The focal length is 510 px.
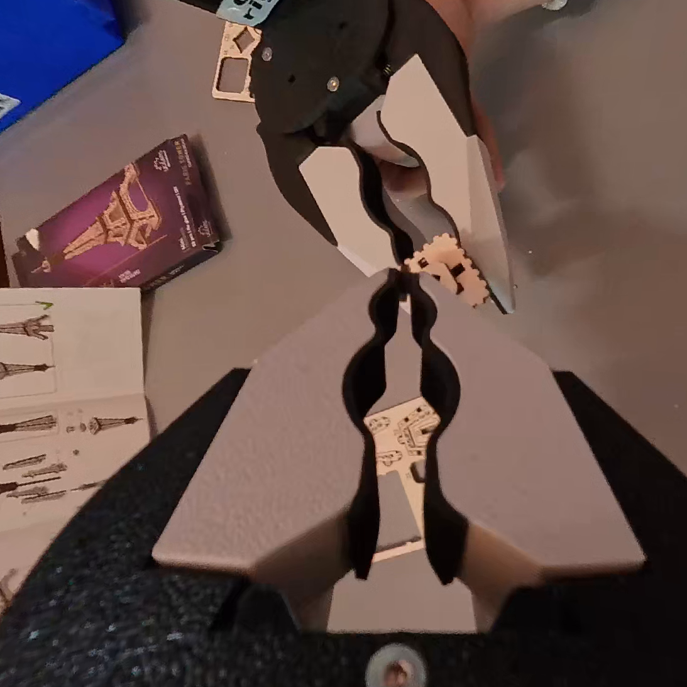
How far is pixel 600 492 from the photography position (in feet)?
0.23

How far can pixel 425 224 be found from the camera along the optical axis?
1.065 feet

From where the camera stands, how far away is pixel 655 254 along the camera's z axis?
266 millimetres

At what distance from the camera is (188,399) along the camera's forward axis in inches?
16.41

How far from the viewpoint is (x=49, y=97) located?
475 millimetres

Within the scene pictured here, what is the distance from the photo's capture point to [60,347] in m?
0.40

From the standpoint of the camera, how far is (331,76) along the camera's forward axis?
0.670 ft

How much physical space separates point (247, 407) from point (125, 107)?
0.44 metres

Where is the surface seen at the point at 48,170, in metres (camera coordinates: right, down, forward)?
(-0.256, -0.156, 0.481)

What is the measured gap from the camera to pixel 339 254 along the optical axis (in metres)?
0.35

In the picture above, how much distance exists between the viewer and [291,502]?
0.07 meters

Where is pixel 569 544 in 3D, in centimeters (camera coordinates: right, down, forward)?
(3.0, 2.6, 6.4)

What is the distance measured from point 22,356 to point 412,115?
1.113 feet

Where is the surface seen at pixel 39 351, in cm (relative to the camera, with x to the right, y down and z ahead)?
(-21.6, 0.4, 39.8)
